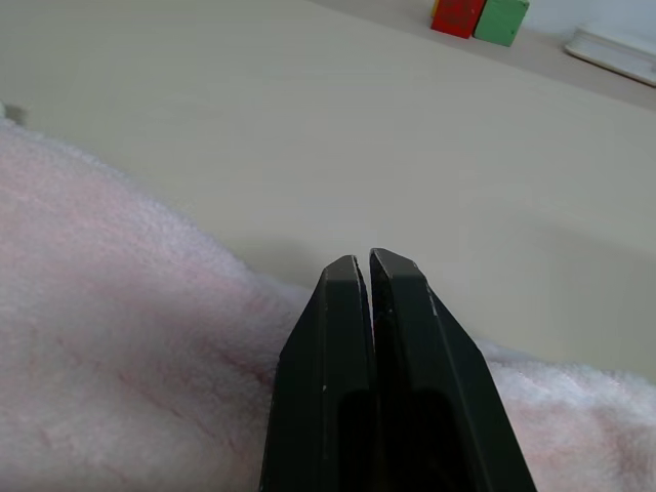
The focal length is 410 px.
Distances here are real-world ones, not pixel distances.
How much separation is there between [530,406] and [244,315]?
63mm

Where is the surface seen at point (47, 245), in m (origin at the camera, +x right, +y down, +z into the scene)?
(-0.061, 0.000, 0.089)

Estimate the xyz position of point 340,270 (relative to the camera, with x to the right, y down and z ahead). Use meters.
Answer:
(0.004, 0.005, 0.080)

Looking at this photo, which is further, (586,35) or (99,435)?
(586,35)

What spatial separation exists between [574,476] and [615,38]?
1.530 ft

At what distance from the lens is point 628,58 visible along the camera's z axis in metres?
0.391

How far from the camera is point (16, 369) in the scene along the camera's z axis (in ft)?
0.231

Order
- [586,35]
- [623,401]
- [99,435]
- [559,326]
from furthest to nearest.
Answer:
[586,35] → [559,326] → [623,401] → [99,435]

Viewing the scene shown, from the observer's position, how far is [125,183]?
0.360 ft

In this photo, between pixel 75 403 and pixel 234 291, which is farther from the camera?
pixel 234 291

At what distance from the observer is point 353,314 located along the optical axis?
70mm

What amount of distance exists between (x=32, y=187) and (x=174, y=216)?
0.035 meters

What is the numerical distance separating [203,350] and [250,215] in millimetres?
55

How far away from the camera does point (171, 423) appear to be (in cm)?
7.1

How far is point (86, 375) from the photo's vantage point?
73mm

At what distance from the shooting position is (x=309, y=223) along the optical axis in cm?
13.6

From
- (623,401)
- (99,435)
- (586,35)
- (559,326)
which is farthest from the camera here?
(586,35)

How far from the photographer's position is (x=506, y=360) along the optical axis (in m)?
0.094

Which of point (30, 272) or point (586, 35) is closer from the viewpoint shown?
point (30, 272)

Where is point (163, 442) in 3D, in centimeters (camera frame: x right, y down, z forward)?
(-2.8, 3.4, 6.9)

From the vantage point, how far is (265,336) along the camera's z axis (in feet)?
0.279
